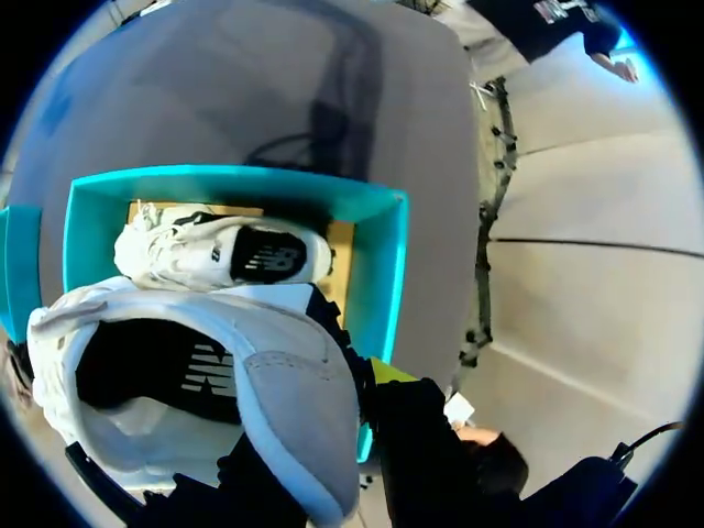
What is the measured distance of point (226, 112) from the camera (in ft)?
0.837

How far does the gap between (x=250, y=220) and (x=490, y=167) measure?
1678 millimetres

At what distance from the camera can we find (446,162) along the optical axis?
0.354 metres

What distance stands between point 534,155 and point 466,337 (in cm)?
136.4

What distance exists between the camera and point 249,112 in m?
0.265

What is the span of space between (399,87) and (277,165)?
269 millimetres

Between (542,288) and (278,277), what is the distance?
3.936 ft

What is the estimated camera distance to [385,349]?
19.5 centimetres

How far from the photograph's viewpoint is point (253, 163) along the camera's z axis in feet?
0.913

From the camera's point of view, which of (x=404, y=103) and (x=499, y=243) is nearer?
(x=404, y=103)

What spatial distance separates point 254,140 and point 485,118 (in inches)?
71.19

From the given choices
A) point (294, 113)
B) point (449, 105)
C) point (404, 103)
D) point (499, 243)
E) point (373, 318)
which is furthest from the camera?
point (499, 243)

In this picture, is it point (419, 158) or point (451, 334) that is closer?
point (419, 158)

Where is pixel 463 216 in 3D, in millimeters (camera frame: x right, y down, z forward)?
(202, -95, 372)

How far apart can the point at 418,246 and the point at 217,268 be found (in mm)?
284

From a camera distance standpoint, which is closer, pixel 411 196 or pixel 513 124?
pixel 411 196

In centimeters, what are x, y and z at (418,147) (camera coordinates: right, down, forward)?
(11.4, -20.3, 33.8)

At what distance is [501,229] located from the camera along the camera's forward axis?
3.733ft

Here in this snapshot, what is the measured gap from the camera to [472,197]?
37.6 centimetres

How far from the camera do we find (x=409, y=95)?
32.6 centimetres

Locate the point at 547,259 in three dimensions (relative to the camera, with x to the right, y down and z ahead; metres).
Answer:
(0.927, -0.050, 0.802)

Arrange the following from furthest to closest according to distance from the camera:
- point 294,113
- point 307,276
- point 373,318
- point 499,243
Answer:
point 499,243 → point 294,113 → point 373,318 → point 307,276

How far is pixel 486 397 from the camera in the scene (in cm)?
107.3
